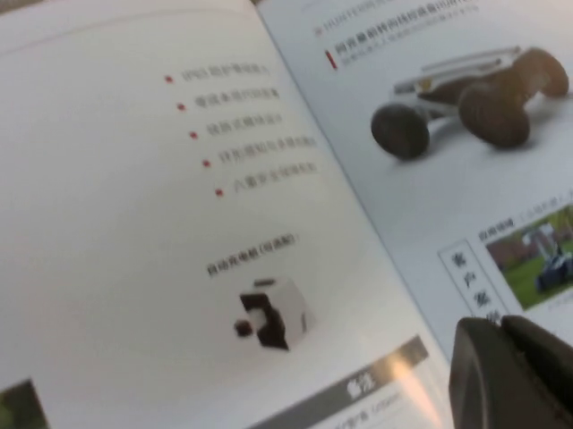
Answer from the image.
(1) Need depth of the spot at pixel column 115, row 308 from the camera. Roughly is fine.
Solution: About 16 cm
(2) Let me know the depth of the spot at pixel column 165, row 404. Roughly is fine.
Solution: About 16 cm
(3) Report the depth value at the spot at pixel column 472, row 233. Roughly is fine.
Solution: About 20 cm
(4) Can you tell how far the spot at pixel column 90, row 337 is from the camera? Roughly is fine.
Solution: About 16 cm
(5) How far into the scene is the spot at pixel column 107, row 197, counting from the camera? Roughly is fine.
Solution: About 18 cm
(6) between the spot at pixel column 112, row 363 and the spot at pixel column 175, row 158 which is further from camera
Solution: The spot at pixel column 175, row 158
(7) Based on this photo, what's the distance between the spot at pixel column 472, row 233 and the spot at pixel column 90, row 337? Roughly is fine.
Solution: About 14 cm
